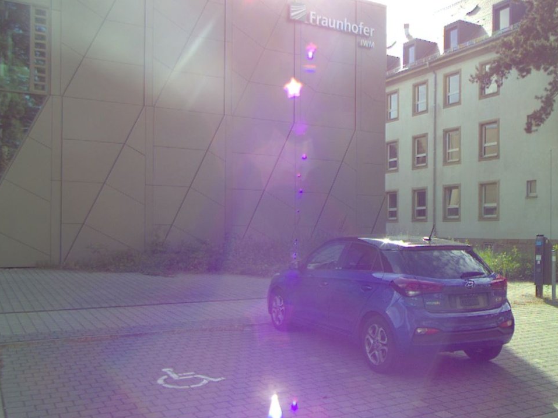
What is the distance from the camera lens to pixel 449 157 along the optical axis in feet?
117

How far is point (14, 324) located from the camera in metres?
8.34

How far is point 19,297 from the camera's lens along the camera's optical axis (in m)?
10.8

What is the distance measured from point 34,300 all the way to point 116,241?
7632mm

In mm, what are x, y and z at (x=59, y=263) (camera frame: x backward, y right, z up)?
(-16591, -6256, -1509)

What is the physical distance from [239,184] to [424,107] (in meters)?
21.6

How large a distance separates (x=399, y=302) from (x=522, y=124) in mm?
28177

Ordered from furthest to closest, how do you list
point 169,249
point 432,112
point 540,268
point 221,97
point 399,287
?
point 432,112 → point 221,97 → point 169,249 → point 540,268 → point 399,287

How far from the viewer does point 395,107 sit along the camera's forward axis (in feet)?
133

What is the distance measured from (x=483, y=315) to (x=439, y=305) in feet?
1.83

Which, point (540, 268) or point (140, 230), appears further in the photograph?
point (140, 230)

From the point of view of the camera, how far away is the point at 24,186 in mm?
16745

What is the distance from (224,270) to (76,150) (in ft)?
19.1

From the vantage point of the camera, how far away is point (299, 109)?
21216mm

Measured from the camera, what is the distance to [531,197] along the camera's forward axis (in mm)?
30464

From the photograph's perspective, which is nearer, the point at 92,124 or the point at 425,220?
the point at 92,124

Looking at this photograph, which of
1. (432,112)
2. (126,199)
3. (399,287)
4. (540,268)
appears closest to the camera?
(399,287)

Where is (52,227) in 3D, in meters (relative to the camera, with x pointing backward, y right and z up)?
(-17.08, -6.64, -0.55)

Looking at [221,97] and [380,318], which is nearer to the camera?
[380,318]

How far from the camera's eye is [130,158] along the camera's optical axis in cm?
1822

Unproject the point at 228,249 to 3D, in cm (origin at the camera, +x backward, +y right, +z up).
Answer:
(-1736, -152, -117)

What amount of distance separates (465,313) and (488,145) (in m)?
30.6

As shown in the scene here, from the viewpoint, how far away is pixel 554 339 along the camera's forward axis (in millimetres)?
8122
